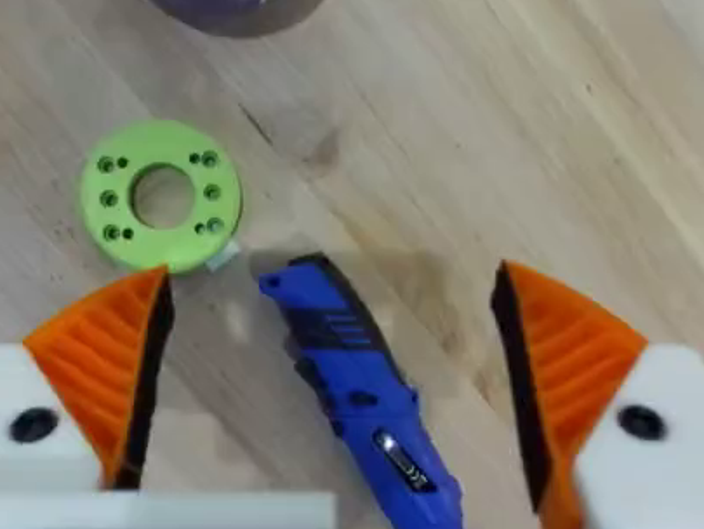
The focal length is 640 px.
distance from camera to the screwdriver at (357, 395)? approximately 0.357 meters
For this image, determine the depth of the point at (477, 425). approximately 0.425 meters
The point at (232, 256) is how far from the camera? approximately 0.385 meters
